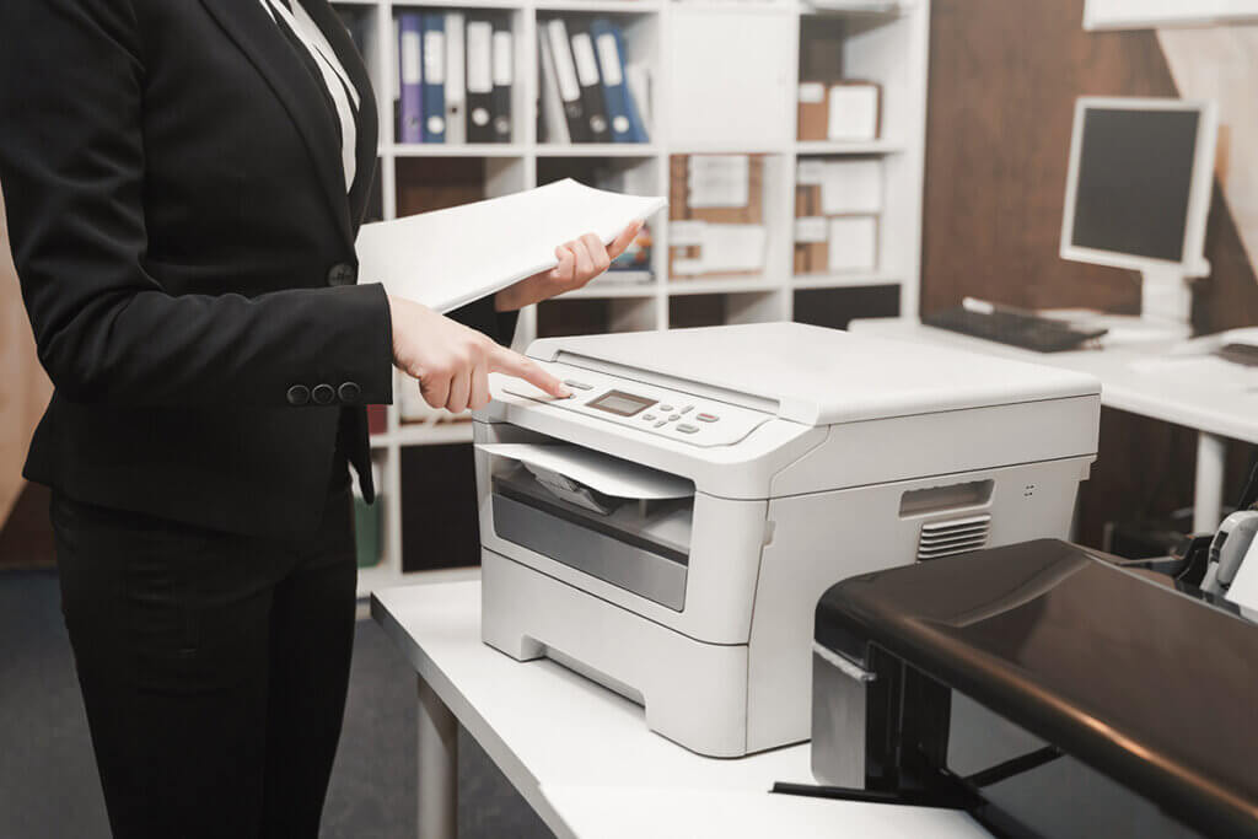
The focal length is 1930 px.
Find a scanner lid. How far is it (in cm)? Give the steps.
Location: (815, 369)
Endpoints: (532, 349), (1096, 388)
Span in pixels = √((1096 - 532)² + (388 - 349)²) = 565 px
True span ≈ 47.2 cm
Depth = focal length · true span / span in pixels = 1930 · 47.2 / 565 = 161.2 cm
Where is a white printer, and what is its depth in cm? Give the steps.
Location: (751, 500)
Endpoints: (484, 570), (1098, 409)
Span in pixels = √((1098 - 484)² + (570 - 409)²) = 635 px
True span ≈ 51.3 cm
Depth = focal length · true span / span in pixels = 1930 · 51.3 / 635 = 155.9 cm
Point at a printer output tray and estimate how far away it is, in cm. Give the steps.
Location: (597, 536)
Endpoints: (492, 501), (686, 564)
Span in pixels = √((686 - 492)² + (564 - 501)²) = 204 px
True span ≈ 16.7 cm
Depth = focal length · true span / span in pixels = 1930 · 16.7 / 204 = 158.0 cm
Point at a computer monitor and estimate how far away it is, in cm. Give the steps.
Location: (1144, 193)
Endpoints: (1134, 100), (1159, 321)
Span in pixels = √((1159 - 1134)² + (321 - 100)²) = 222 px
True span ≈ 38.3 cm
Depth = focal length · true span / span in pixels = 1930 · 38.3 / 222 = 333.0 cm
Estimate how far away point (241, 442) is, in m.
1.599
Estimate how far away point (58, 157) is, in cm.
143.3
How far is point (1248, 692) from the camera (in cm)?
123.9
